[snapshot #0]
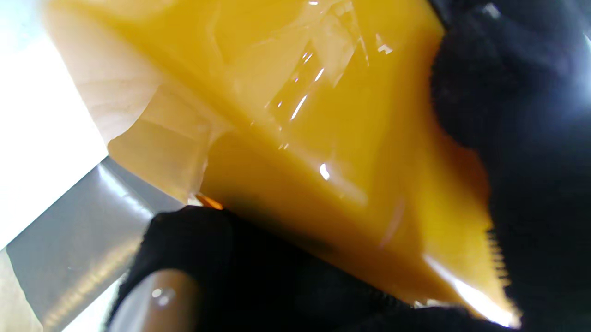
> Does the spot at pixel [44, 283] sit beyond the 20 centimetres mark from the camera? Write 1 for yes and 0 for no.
1
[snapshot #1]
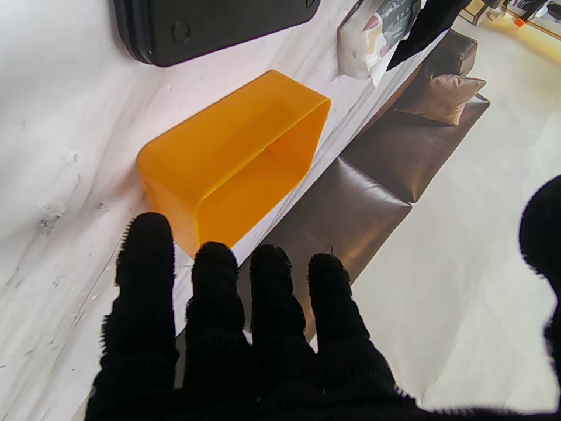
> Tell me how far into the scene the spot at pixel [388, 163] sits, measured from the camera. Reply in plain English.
In camera coordinates, the spot at pixel [388, 163] has a depth of 70.6 centimetres.
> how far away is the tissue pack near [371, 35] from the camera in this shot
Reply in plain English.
The range from the camera to the tissue pack near [371, 35] is 34.4 centimetres.
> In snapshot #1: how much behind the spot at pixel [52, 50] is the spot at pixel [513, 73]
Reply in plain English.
From the viewpoint, the spot at pixel [513, 73] is farther than the spot at pixel [52, 50] by approximately 71.2 centimetres.
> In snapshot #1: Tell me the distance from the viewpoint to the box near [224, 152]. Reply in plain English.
The box near [224, 152] has a depth from the camera of 22.0 centimetres.
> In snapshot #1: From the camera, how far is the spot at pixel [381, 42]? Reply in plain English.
From the lens, the spot at pixel [381, 42] is about 36.0 centimetres away.
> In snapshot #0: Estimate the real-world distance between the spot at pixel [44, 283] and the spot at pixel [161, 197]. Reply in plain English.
As the crow flies, the spot at pixel [44, 283] to the spot at pixel [161, 197] is 24.1 centimetres.
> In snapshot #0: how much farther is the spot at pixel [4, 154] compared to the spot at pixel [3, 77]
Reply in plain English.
From the viewpoint, the spot at pixel [4, 154] is farther than the spot at pixel [3, 77] by approximately 6.5 centimetres.
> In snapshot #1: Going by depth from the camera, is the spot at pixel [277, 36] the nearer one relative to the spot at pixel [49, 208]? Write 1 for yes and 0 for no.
0
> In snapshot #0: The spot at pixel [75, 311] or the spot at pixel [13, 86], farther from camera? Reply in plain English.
Of the pair the spot at pixel [75, 311] and the spot at pixel [13, 86], the one farther out is the spot at pixel [75, 311].
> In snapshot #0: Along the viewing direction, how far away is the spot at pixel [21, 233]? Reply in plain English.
The camera is separated from the spot at pixel [21, 233] by 43.5 centimetres.
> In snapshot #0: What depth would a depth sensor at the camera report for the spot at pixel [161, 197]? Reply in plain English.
Measured from the camera, the spot at pixel [161, 197] is 47.9 centimetres away.
